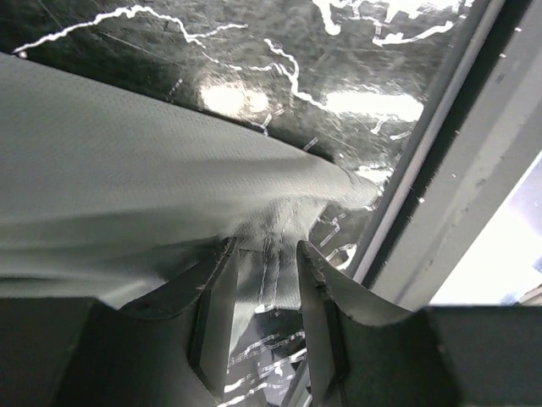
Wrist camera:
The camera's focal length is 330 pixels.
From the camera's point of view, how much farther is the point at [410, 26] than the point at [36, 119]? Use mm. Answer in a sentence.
The distance from the camera to the point at [410, 26] exceeds that to the point at [36, 119] by 47 millimetres.
